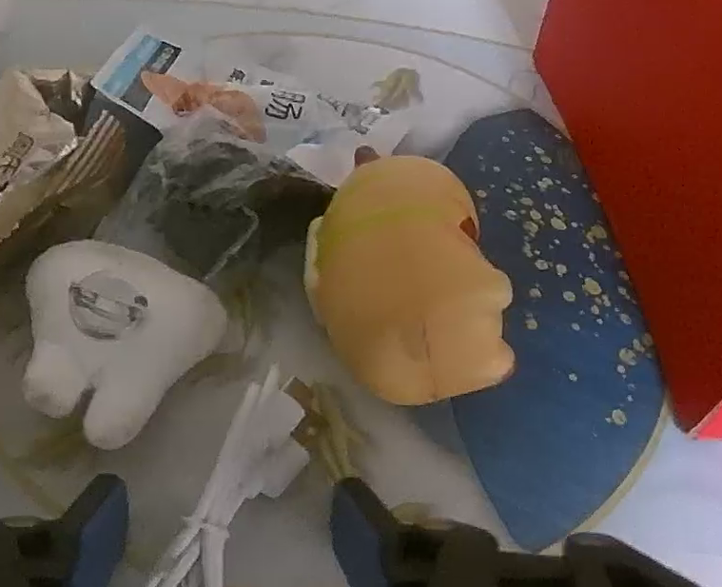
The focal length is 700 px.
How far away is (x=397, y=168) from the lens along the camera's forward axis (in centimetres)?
19.6

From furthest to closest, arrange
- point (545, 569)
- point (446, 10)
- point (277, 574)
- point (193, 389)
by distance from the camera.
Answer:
1. point (446, 10)
2. point (193, 389)
3. point (277, 574)
4. point (545, 569)

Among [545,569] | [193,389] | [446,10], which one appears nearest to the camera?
[545,569]

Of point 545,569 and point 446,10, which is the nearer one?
point 545,569

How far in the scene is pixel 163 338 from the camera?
0.171m

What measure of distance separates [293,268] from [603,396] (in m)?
0.103

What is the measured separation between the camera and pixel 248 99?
24.5 centimetres

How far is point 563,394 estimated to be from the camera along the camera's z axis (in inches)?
8.10

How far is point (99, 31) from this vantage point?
298 mm

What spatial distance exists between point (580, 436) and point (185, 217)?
0.422 feet

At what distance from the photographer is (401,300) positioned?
165 millimetres

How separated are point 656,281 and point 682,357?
0.030 m

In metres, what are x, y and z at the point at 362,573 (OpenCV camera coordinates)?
(0.001, 0.044, 0.106)

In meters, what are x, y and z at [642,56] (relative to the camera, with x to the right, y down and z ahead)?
(0.102, -0.083, 0.229)

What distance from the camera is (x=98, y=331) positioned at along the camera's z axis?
0.536 feet

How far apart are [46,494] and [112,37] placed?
8.60 inches

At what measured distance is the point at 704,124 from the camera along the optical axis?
7.70 inches

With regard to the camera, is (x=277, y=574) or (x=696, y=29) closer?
(x=277, y=574)

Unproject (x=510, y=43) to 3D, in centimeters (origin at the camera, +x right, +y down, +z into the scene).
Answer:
(7.9, -12.5, 33.9)

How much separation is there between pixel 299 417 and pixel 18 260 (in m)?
0.096

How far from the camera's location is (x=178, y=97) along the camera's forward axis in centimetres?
24.7

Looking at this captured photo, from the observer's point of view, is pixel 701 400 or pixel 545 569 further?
pixel 701 400

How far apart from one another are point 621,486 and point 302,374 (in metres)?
0.098
